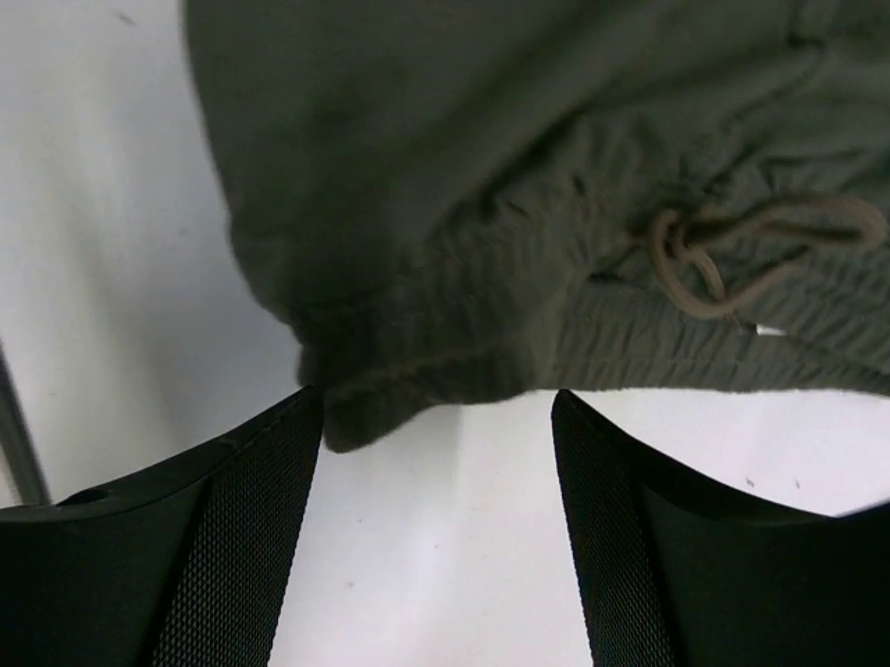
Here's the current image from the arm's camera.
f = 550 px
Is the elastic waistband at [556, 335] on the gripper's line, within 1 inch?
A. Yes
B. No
B
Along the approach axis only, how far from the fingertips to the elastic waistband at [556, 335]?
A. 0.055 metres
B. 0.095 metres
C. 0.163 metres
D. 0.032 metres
A
